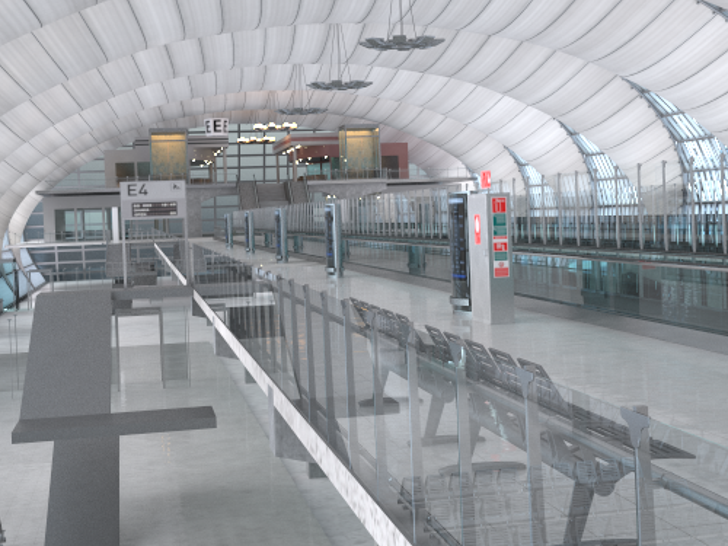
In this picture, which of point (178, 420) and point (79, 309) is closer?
point (178, 420)

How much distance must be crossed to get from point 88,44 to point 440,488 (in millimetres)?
59926

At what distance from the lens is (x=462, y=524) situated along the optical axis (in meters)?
5.24

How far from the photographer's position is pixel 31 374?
27.1 metres

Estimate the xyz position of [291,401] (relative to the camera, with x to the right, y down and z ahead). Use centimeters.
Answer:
(-61, 109, 1118)

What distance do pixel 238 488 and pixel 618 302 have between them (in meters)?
17.6

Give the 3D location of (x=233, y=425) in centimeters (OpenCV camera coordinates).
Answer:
(-409, 484, 4180)

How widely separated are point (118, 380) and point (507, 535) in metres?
48.3

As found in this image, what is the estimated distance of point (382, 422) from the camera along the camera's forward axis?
273 inches

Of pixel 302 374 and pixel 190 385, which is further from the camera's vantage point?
pixel 190 385

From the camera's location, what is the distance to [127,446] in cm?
3904

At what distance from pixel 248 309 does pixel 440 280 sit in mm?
11177

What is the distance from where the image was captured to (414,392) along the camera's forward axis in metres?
6.06

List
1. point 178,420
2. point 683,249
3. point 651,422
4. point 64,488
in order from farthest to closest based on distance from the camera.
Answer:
1. point 64,488
2. point 178,420
3. point 683,249
4. point 651,422

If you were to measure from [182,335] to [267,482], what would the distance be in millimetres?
20148

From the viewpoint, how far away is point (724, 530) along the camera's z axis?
2.80m

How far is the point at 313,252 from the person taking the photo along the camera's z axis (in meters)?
45.6

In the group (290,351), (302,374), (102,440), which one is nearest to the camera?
(302,374)

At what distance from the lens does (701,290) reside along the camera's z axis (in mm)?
13878

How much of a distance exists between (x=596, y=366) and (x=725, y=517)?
10016 mm

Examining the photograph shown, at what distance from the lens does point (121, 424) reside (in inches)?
953

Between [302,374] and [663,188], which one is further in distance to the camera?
[663,188]

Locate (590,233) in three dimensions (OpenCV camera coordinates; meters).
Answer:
(3.85, -0.67, 21.73)
